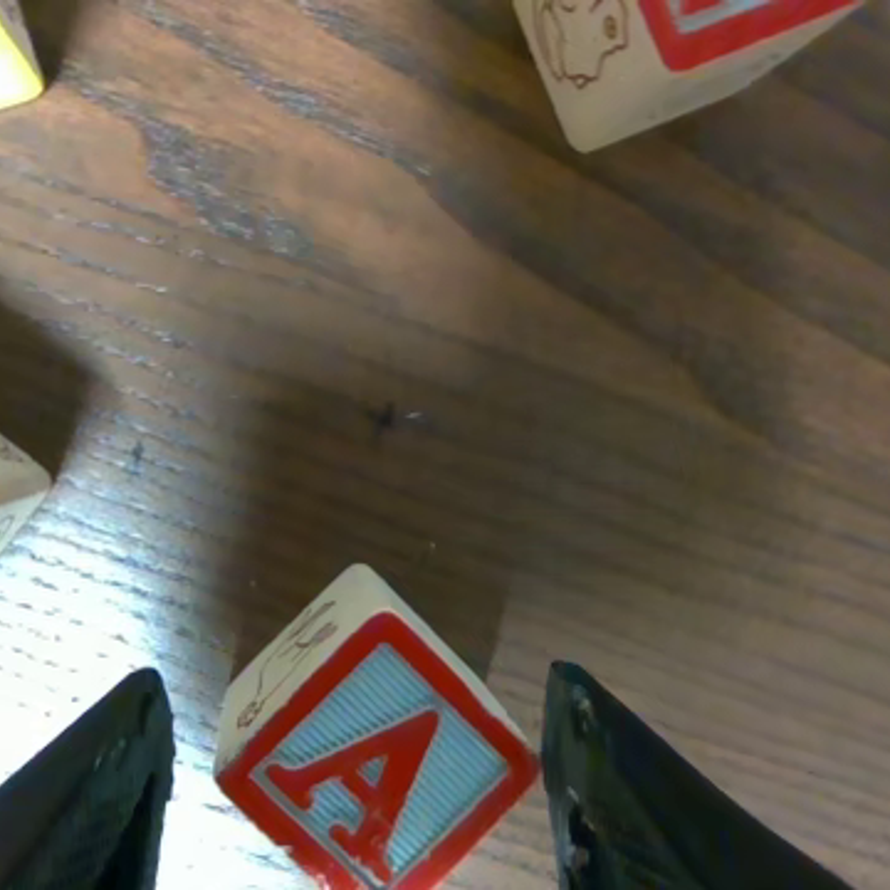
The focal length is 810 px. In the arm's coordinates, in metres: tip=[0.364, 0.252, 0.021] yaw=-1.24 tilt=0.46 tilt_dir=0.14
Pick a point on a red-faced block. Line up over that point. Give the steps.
Red-faced block: pixel (374, 750)
Where the gripper would land: (338, 731)
Error right in the image ≈ 0.004 m
Error up in the image ≈ -0.003 m
Image right, in the arm's axes = (cos(yaw), sin(yaw)) = (cos(-1.24), sin(-1.24)) = (0.325, -0.946)
Image up, in the arm's axes = (-sin(yaw), cos(yaw)) = (0.946, 0.325)
Move = error right × image right + error up × image up = 0.004 × (0.325, -0.946) + (-0.003) × (0.946, 0.325) = (-0.002, -0.005) m
Goal = tip + move = (0.364, 0.252) + (-0.002, -0.005) = (0.362, 0.247) m
Distance to move = √((-0.002)² + (-0.005)²) = 0.005 m
Already lined up (within 0.02 m)? 0.005 < 0.02, so yes
